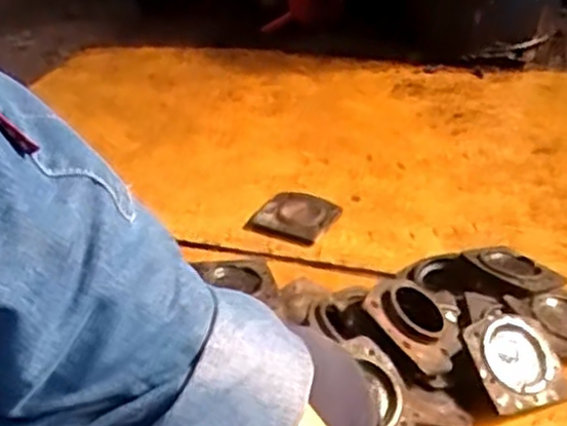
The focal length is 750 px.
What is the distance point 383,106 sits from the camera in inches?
89.57

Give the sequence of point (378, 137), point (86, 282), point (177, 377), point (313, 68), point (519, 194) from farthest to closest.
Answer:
point (313, 68) → point (378, 137) → point (519, 194) → point (177, 377) → point (86, 282)

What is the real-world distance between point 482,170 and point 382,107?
52.1 centimetres

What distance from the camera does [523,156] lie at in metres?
1.91

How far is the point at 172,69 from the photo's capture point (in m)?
2.71

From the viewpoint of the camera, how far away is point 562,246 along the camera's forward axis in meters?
1.54

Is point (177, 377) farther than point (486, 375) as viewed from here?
No

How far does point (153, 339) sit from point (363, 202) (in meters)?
1.41

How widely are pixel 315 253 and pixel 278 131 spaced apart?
0.71 metres

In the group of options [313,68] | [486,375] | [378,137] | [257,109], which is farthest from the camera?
[313,68]

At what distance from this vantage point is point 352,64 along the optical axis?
272.4 centimetres

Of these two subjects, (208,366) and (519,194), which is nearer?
(208,366)

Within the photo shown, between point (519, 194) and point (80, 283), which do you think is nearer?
point (80, 283)

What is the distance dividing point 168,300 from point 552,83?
2.45m

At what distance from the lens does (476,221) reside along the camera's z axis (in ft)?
5.33

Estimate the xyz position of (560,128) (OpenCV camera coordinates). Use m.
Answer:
(0.764, -0.232, 2.066)

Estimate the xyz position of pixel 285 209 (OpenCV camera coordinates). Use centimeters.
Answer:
(0.5, -0.7, 167.8)

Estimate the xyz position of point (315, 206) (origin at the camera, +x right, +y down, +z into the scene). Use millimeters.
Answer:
(73, -14, 1711)

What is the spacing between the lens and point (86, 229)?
0.32 m

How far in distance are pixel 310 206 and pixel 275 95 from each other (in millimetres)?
734

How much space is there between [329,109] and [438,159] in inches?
21.90

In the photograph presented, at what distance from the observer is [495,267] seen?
140.9 cm

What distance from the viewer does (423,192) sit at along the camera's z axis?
68.17 inches
